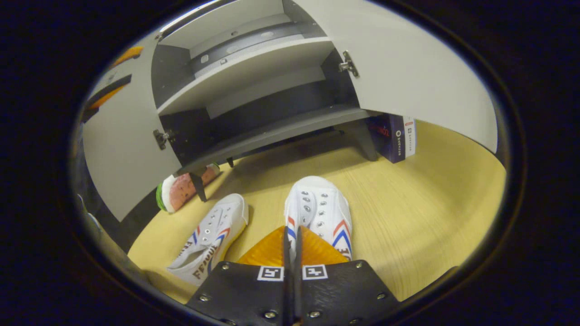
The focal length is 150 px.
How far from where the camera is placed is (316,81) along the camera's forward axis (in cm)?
46.0

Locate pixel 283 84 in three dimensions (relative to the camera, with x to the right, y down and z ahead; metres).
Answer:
(-0.028, -0.353, 0.474)

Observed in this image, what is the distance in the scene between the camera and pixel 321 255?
8.8 cm

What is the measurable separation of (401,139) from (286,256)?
1.061ft

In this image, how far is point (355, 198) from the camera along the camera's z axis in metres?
0.246

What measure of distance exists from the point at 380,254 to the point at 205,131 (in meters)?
0.638

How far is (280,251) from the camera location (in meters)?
0.093

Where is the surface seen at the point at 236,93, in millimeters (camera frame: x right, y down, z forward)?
(-213, -324, 479)

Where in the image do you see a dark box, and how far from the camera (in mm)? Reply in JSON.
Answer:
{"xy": [394, 138], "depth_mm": 244}

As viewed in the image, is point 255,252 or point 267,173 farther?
point 267,173

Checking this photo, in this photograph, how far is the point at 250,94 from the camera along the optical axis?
0.485 metres

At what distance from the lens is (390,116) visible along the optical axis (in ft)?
0.727

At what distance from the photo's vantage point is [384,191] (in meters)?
0.234

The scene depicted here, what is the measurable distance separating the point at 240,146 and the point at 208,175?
1.241 feet

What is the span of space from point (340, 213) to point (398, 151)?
230mm

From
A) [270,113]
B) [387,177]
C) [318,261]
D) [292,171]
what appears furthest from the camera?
[270,113]

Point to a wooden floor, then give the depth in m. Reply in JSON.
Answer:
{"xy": [408, 203], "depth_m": 0.185}

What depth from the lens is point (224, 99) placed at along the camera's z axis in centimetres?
48.6

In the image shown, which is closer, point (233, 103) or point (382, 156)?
point (382, 156)
